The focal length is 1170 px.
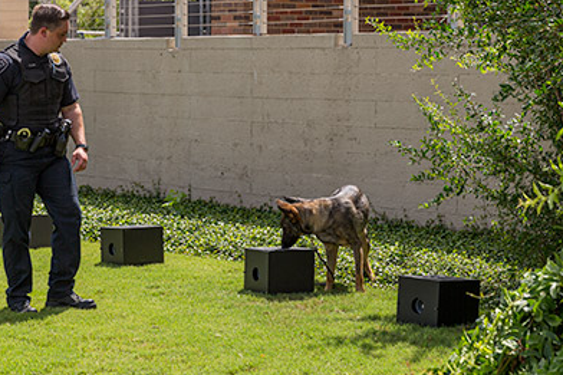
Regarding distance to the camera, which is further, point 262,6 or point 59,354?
point 262,6

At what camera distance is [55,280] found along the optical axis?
8.40m

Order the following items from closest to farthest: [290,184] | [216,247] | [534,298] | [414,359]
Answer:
[534,298] < [414,359] < [216,247] < [290,184]

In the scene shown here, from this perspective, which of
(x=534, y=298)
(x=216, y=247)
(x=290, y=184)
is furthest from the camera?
(x=290, y=184)

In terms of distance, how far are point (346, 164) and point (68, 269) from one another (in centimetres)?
453

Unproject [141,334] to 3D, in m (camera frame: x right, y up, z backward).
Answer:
(-0.91, -0.95, -7.54)

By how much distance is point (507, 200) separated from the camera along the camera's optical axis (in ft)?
25.7

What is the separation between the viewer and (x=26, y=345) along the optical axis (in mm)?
7226

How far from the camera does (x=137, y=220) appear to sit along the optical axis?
12.3 metres

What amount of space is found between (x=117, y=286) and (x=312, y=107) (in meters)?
4.11

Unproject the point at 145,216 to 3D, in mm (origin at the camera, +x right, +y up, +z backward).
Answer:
(-1456, -308, -12492)

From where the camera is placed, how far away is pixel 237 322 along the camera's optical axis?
7.88 metres

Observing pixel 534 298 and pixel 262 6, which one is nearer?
pixel 534 298

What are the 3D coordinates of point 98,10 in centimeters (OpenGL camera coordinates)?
(-500, 483, -3176)

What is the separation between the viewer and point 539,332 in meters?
3.86

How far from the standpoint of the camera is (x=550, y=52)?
702 cm

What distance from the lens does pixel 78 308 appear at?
8372 mm

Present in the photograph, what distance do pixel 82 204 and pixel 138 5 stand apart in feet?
13.8

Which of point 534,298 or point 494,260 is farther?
point 494,260

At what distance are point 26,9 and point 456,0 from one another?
11845mm

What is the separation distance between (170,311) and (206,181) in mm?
5542

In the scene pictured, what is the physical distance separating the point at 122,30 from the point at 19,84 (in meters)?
7.70

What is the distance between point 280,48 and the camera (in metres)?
12.9
